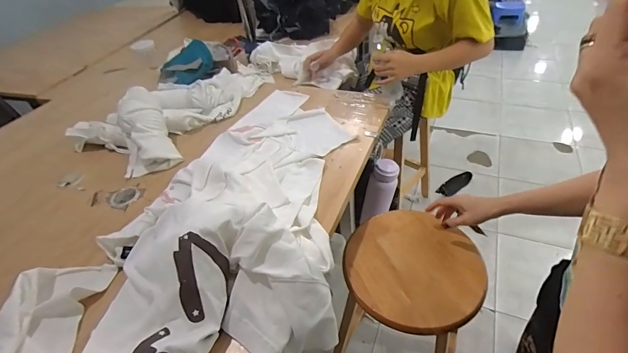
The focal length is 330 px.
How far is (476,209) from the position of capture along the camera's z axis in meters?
0.64

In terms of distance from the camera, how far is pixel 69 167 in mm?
943

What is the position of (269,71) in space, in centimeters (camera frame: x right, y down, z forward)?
(-17.4, -41.1, 129.9)

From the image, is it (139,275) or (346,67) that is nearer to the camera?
(139,275)

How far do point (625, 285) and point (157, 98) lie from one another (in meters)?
1.05

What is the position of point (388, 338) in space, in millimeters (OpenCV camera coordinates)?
(275, 595, 1219)

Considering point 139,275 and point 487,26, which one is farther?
point 487,26

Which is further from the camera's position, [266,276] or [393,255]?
[393,255]

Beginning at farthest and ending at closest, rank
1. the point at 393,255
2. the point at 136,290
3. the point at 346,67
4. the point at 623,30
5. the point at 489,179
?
the point at 489,179, the point at 346,67, the point at 393,255, the point at 136,290, the point at 623,30

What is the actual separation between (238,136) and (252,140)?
3.9 cm

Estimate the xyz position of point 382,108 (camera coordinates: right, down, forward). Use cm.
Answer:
(20.0, -19.8, 96.0)

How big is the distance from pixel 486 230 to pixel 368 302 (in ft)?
3.71

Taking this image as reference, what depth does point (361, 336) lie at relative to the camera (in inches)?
49.09

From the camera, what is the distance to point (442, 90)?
1144 mm

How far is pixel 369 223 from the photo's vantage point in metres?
0.77

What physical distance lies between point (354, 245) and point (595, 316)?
518 millimetres

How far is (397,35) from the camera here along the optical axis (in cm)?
109.6

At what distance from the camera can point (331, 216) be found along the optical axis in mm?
681

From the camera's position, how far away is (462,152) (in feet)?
6.37

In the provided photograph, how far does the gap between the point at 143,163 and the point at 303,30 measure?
0.94 metres

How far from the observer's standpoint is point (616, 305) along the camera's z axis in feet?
0.74

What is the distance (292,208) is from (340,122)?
1.110 ft

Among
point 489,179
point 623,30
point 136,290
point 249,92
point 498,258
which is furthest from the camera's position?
point 489,179
